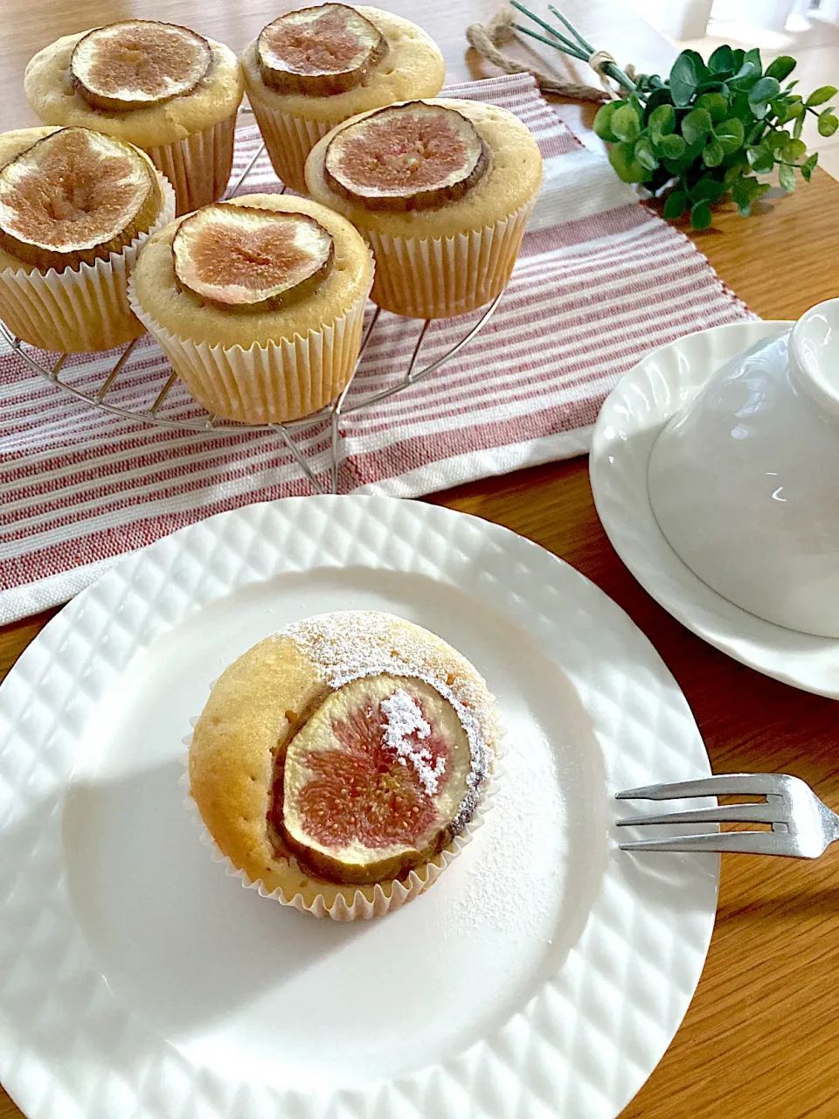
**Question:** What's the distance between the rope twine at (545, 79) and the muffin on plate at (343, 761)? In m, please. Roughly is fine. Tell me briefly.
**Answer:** About 0.33m apart.

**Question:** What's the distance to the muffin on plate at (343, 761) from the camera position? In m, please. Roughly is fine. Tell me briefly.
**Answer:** Somewhere near 0.31m.

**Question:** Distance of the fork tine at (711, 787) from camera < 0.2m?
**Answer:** no

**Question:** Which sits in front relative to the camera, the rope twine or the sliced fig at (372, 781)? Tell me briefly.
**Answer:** Should be the sliced fig.

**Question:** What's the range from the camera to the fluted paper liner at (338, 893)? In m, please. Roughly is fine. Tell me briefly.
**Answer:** Estimated at 0.31m.

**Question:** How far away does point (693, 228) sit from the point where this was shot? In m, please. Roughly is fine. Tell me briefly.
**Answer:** 0.49m or so.

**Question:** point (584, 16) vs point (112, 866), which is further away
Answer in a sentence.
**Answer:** Point (584, 16) is deeper.

